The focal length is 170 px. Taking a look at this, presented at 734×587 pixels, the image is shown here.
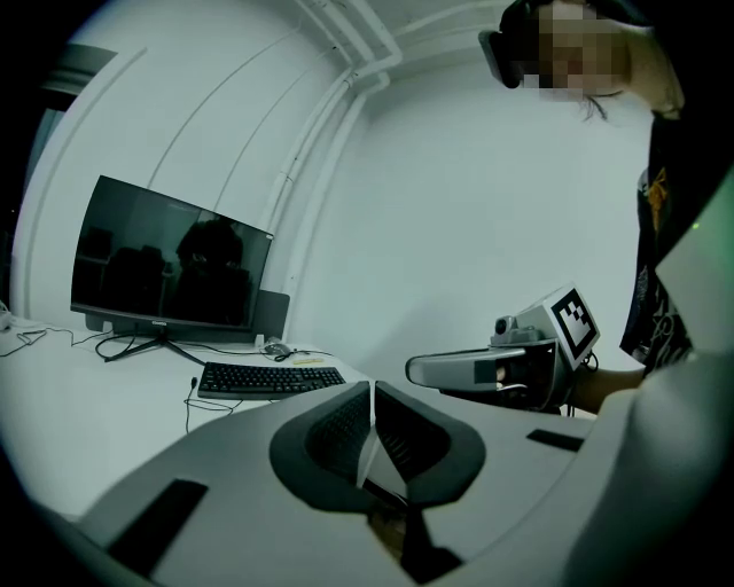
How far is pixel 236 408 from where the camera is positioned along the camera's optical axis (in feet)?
0.997

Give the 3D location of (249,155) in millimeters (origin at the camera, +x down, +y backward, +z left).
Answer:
(-656, -583, 557)

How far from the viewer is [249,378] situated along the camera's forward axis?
0.397 m

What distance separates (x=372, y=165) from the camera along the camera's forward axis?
962 mm

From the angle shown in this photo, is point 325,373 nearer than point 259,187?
Yes

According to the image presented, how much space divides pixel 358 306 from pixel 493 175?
2.830 feet

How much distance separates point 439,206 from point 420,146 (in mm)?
474

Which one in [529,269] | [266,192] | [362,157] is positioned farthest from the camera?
[362,157]

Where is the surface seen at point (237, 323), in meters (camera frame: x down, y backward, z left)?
(0.101, -0.517, 0.455)

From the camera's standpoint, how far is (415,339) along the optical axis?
0.653 metres

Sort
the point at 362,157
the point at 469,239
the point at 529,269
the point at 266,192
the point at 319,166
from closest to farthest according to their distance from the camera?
the point at 529,269 < the point at 469,239 < the point at 266,192 < the point at 319,166 < the point at 362,157

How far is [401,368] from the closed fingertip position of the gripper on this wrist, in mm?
613

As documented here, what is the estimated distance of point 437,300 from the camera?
634 millimetres

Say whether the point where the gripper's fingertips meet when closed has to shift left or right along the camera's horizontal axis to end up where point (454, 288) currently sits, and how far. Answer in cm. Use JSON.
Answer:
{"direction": "right", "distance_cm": 31.3}

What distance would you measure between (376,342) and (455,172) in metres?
0.868

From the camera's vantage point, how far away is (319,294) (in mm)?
1013

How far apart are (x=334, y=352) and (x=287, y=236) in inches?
25.88

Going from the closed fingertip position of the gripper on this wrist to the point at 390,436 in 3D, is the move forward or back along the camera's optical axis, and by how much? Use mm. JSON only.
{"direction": "back", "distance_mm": 23}

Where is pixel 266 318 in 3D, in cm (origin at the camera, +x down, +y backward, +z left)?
(10.3, -70.2, 45.2)

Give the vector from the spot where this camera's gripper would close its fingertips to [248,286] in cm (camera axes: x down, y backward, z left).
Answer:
(-8.5, -42.1, 42.5)

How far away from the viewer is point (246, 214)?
655mm

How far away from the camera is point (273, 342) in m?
0.683

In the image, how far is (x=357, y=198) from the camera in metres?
0.975

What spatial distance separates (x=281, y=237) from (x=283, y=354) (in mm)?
572

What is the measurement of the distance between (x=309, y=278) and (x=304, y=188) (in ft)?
1.679

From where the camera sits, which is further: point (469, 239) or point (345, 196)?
point (345, 196)

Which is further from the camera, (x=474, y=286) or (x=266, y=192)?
(x=266, y=192)
